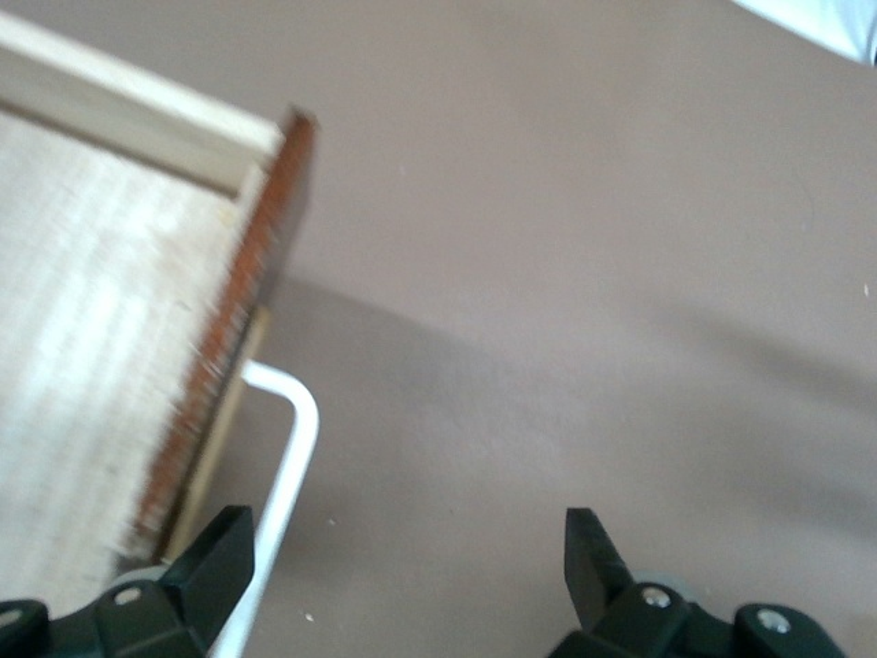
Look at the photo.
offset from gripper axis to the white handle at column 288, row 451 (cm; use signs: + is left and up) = +8.5, -2.4
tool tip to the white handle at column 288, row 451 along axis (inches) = 6.3
